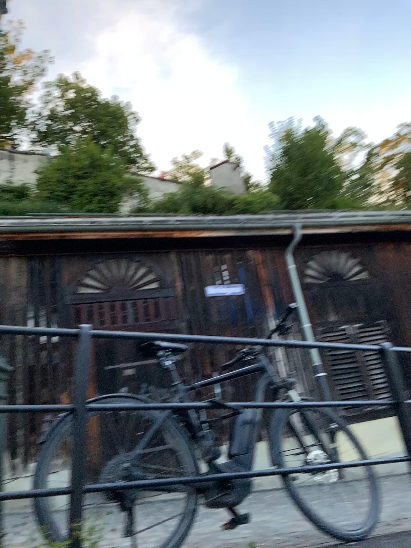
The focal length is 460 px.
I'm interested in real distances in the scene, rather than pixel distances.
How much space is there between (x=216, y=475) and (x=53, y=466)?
2.41ft

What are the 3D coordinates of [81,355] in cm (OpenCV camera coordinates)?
(-52, 37, 193)

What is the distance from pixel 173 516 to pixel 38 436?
0.69 meters

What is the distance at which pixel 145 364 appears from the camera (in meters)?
2.43

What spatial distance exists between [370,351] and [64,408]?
187 cm

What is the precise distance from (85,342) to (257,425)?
0.97m

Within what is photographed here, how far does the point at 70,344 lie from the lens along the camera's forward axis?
6.30ft

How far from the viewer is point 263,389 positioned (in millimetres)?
2525

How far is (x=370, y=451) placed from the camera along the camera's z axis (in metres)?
2.60

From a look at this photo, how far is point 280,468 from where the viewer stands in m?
2.24

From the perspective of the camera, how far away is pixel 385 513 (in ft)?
8.12

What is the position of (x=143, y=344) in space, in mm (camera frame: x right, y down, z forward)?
(-324, 405, 2416)

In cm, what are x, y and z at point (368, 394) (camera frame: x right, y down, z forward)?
(95, 73, 265)

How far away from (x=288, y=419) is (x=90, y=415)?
1.00 metres

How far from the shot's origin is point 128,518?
1794 mm

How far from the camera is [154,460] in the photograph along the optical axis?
79.4 inches

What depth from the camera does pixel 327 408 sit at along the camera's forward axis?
238cm
